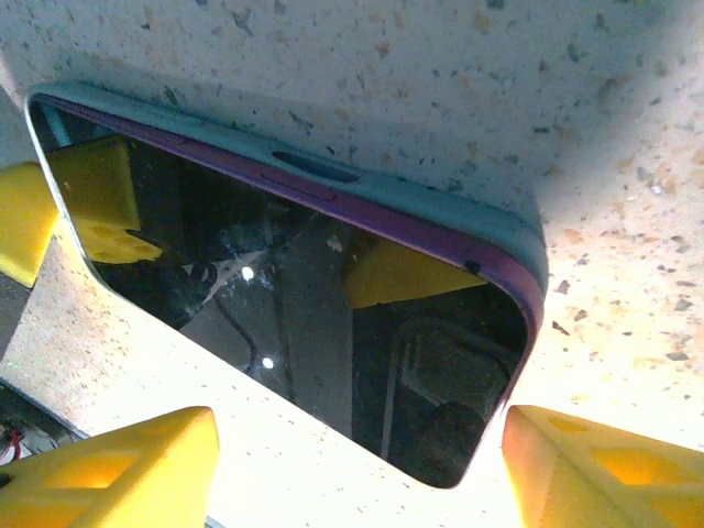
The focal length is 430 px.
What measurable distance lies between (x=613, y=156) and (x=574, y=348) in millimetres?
41

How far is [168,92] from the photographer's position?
11.1 centimetres

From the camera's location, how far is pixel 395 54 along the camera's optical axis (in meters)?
0.08

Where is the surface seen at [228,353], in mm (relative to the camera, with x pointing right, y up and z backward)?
(-38, -26, -132)

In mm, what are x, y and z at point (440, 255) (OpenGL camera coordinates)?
(15, 2, -74)

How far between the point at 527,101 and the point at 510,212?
0.81 inches

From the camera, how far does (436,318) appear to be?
83 millimetres

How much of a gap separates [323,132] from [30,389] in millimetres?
358

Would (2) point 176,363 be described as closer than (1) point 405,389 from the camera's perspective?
No

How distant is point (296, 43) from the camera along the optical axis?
3.46 inches

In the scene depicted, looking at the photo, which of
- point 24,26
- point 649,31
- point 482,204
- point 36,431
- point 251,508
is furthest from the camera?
point 36,431

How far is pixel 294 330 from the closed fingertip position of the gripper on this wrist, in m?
0.03

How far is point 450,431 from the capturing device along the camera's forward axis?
9.7 cm

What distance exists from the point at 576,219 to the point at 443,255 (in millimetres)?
27

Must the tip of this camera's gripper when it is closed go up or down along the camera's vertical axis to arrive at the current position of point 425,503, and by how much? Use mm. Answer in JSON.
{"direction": "down", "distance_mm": 46}

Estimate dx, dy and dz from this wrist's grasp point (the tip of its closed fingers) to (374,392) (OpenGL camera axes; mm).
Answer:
(4, 5, -12)

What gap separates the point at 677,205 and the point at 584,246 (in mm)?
16

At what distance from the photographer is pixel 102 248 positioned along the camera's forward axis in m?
0.14

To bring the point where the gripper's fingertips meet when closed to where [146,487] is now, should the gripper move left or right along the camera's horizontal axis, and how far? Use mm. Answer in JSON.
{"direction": "left", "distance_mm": 33}

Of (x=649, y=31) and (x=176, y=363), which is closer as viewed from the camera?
(x=649, y=31)

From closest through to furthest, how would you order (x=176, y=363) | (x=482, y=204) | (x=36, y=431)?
(x=482, y=204) < (x=176, y=363) < (x=36, y=431)

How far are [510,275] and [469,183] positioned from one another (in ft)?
0.08

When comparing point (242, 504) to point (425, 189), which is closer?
point (425, 189)

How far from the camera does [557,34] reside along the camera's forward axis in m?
0.07

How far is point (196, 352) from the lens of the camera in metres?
0.17

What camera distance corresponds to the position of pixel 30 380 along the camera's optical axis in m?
0.31

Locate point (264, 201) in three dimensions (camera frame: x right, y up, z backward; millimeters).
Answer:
(-19, 14, -90)
